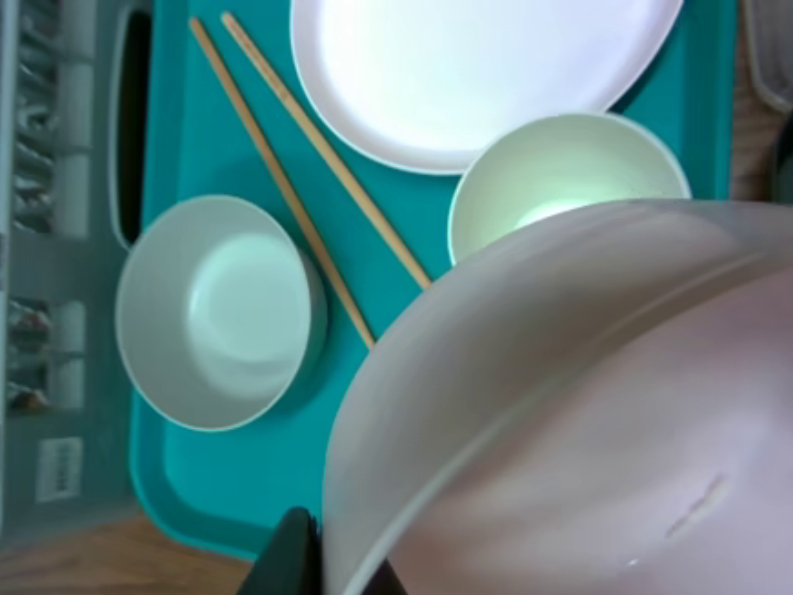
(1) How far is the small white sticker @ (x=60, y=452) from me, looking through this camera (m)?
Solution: ~0.317 meters
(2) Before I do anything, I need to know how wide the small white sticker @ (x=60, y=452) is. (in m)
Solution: ~0.024 meters
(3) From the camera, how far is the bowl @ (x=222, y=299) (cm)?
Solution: ~34.8 centimeters
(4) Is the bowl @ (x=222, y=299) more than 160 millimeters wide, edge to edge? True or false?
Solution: False
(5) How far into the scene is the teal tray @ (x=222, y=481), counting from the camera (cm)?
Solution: ~35.0 centimeters
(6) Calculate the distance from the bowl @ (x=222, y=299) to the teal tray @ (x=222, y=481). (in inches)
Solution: ~4.2 inches
